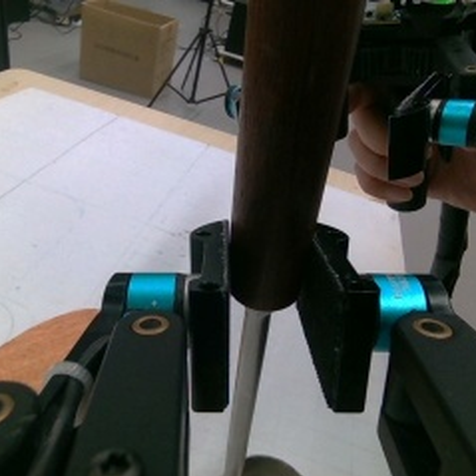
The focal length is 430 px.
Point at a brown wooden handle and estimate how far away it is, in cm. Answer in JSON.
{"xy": [301, 30], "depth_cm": 6.8}
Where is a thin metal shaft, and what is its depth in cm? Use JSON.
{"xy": [255, 319], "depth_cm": 10.6}
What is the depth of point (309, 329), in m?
0.097
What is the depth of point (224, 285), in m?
0.079
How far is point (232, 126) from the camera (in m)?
2.173
